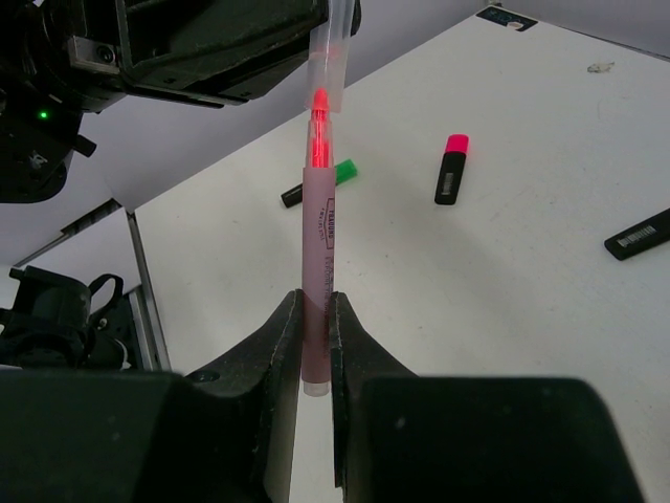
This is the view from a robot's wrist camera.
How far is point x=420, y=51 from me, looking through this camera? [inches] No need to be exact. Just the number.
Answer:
27
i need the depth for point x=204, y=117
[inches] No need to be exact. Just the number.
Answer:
26
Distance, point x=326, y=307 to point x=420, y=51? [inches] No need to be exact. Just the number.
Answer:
26
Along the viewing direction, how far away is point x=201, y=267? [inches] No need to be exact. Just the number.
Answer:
21
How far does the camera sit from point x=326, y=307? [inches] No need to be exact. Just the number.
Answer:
6
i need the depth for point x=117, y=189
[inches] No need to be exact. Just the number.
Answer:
26
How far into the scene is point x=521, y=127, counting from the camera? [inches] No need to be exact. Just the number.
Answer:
20
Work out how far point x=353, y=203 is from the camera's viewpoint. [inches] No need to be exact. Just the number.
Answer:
20
